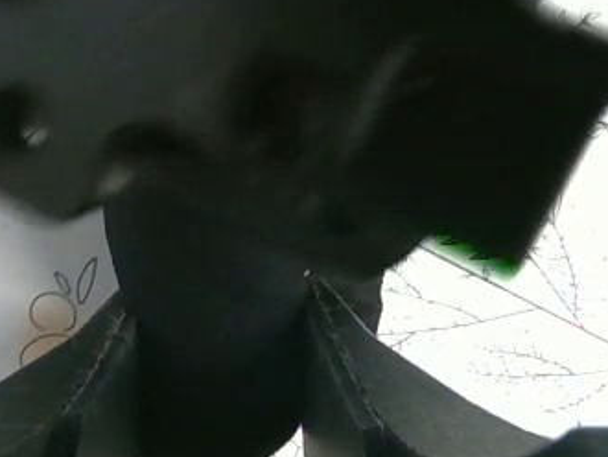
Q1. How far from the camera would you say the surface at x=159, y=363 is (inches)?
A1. 4.7 inches

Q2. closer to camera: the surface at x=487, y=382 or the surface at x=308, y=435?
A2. The surface at x=308, y=435

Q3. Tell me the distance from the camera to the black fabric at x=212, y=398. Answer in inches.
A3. 4.8 inches

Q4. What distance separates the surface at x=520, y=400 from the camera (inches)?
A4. 7.6 inches

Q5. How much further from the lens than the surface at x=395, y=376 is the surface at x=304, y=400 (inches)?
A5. 1.7 inches

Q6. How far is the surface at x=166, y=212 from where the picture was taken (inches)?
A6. 4.2 inches

